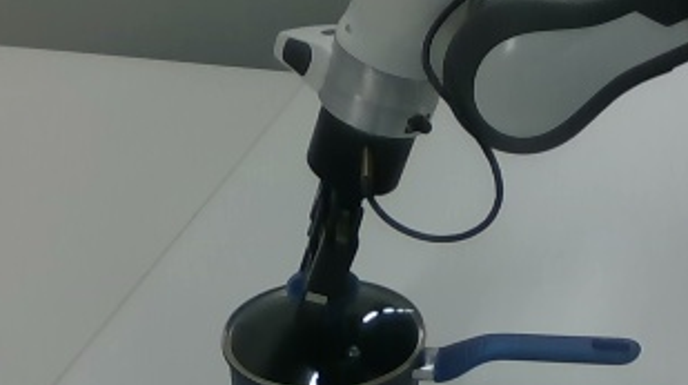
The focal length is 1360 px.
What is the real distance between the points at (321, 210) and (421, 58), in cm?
14.9
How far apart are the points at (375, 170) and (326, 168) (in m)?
0.036
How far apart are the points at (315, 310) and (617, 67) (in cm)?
32.1
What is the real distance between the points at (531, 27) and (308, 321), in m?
0.321
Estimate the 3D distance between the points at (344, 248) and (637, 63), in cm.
25.8
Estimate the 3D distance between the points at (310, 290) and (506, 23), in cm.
27.3
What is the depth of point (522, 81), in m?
0.827
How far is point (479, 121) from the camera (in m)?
0.858
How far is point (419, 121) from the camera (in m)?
0.963
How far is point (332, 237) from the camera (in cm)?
99.0
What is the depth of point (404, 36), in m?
0.921
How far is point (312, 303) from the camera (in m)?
1.053
